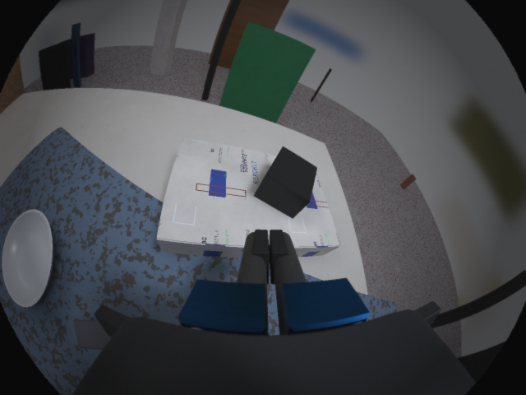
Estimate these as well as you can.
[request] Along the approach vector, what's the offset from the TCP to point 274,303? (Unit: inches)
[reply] 1.3 in.
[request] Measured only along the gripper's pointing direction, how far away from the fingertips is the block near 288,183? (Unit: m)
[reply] 0.058 m.
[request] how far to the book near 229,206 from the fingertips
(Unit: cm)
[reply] 6.9 cm.
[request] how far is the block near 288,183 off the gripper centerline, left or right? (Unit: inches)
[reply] Right by 0.8 in.
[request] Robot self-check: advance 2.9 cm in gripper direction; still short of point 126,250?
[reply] No.
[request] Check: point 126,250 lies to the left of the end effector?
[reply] Yes.
